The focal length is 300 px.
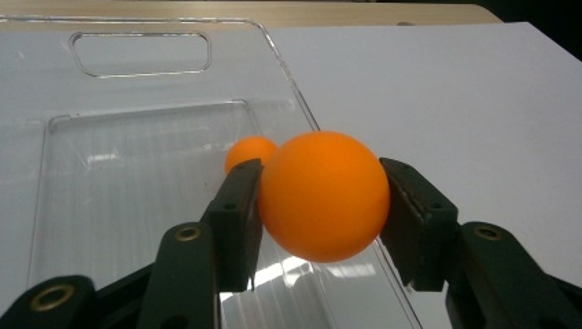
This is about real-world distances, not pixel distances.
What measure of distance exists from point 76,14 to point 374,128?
0.337 meters

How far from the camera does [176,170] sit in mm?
215

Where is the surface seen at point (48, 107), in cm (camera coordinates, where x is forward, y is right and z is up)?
(22.2, -18.3, 4.3)

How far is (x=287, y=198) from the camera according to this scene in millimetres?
73

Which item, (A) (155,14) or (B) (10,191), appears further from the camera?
(A) (155,14)

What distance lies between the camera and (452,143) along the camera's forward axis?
29.8 cm

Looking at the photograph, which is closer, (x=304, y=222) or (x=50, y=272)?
(x=304, y=222)

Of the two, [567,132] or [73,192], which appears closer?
[73,192]

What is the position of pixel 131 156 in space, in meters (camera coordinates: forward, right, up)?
(0.213, -0.115, 0.006)

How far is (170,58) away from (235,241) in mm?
263

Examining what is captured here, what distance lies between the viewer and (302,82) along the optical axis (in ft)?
0.990

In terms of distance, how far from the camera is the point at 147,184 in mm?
204

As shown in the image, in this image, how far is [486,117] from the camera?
0.336 m

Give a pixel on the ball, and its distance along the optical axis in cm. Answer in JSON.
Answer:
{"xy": [323, 196], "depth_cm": 7.0}

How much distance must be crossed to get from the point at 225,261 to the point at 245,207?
16mm

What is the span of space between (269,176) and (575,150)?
41.8 cm

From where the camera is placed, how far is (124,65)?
0.264m

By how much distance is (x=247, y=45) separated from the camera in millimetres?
231
